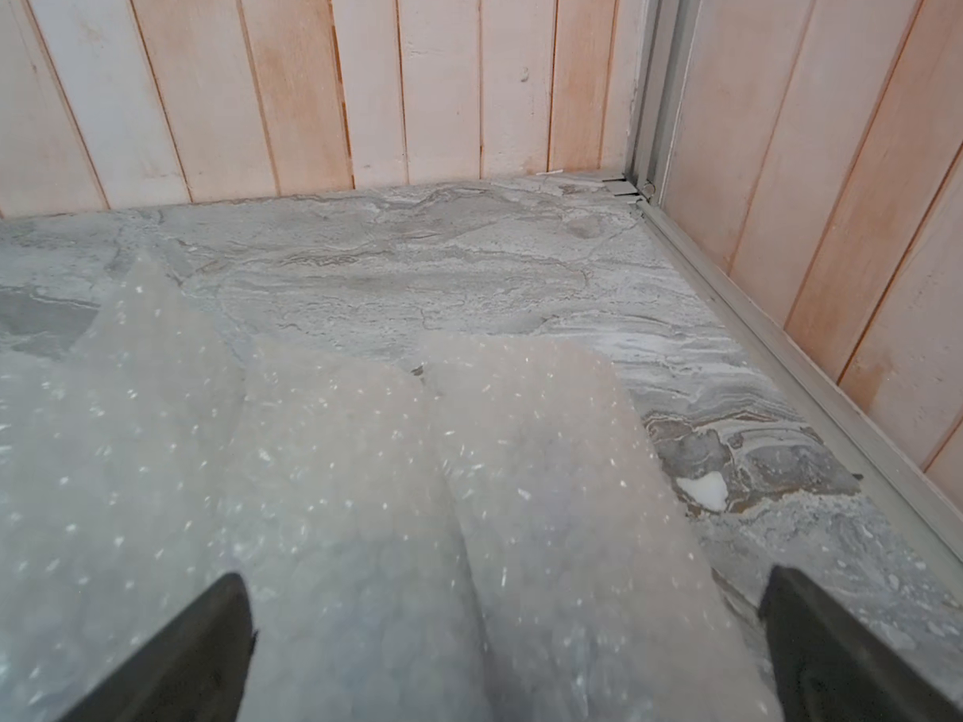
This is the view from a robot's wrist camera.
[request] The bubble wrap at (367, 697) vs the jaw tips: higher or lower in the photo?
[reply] The bubble wrap at (367, 697) is lower in the photo.
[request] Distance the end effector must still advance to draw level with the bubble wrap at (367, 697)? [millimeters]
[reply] The along-axis distance from the fingertips to the bubble wrap at (367, 697) works out to 9mm.
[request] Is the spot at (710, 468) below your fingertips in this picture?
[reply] No.
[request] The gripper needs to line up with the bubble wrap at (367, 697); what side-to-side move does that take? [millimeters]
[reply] I need to move sideways to line up with the bubble wrap at (367, 697), and the move is 34mm left.
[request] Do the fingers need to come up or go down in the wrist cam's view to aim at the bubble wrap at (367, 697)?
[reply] In this camera frame, the fingers aim at the bubble wrap at (367, 697) once they move down.
